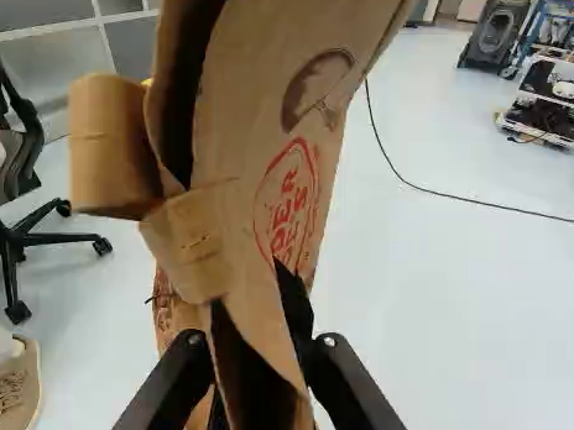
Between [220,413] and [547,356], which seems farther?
[547,356]

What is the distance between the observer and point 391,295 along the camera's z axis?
1198mm

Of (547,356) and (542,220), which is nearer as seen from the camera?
(547,356)

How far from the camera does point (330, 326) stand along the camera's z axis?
1.069 metres

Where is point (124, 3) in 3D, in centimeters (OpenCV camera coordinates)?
(-107.0, -139.7, 182.8)

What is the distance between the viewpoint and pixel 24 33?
1.391 meters

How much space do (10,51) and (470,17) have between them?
8.022 m

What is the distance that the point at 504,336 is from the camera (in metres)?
1.106

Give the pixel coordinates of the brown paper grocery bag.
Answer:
(286, 172)

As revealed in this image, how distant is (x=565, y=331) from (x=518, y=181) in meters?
1.119

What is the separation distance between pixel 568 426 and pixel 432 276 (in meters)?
0.579

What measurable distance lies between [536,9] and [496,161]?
3337 mm

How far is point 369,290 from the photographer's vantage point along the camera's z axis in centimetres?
120.8

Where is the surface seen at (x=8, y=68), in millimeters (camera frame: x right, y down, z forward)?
(-1488, -785, 1422)

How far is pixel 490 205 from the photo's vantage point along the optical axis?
1728 millimetres

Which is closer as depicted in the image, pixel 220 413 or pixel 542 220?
pixel 220 413

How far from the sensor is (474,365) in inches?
39.99

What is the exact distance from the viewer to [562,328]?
3.791 ft
